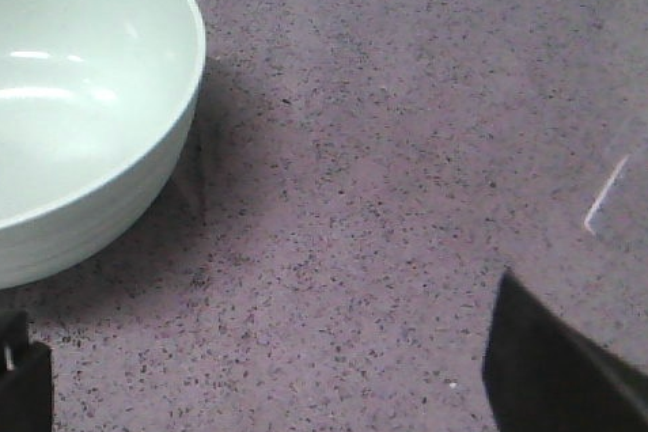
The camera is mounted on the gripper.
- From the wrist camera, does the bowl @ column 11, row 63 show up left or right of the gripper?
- left
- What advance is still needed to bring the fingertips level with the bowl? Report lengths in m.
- 0.267 m
